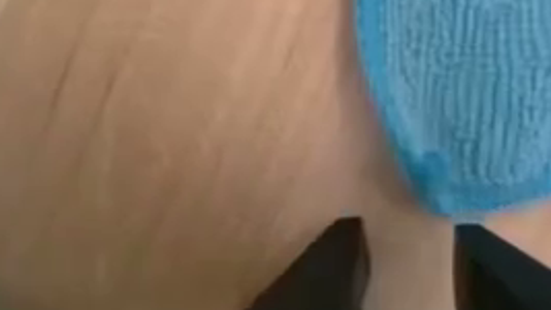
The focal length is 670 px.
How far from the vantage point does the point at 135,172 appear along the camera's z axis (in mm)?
101

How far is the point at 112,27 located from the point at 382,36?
4.0cm

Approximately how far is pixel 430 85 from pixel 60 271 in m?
0.062

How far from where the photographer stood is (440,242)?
11.1 cm

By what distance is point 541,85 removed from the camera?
4.09 inches

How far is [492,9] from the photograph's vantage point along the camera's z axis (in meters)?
0.103

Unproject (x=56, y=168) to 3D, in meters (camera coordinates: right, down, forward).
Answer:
(-0.030, 0.002, 0.098)

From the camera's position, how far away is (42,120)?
0.097 metres

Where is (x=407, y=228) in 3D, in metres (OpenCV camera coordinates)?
(0.022, 0.012, 0.110)

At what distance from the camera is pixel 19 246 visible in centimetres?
9.8

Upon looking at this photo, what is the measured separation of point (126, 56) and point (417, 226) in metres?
0.053

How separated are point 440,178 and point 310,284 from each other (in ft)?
0.114

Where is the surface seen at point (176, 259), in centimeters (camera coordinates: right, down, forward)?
(-1.5, 1.6, 10.4)

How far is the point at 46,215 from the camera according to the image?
0.098 m

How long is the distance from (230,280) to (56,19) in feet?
0.150

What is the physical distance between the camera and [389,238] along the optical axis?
0.110 meters

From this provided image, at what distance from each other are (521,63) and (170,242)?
6.1 cm

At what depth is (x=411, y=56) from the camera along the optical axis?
0.104m
